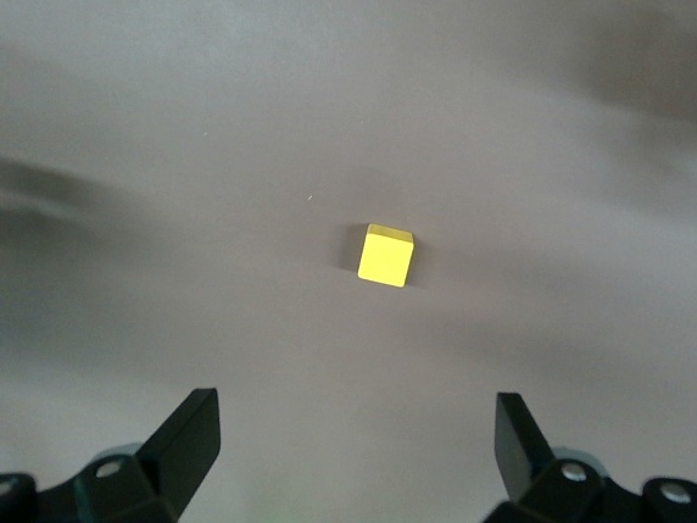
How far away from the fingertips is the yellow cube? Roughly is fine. Approximately 32 centimeters.
